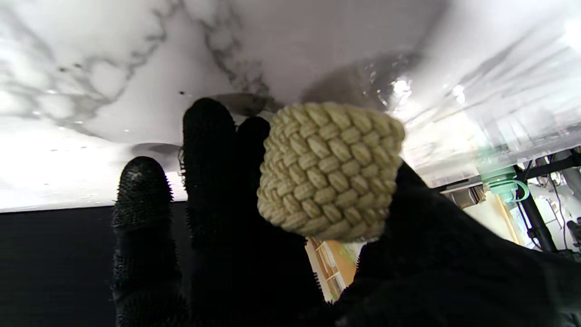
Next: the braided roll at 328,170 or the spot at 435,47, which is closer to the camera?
the braided roll at 328,170
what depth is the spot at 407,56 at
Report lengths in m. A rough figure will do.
0.08m
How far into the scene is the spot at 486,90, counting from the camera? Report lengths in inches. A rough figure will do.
5in
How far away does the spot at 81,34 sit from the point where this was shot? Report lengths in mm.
48mm
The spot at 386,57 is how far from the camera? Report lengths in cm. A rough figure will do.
8cm
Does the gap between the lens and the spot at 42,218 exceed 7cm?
yep
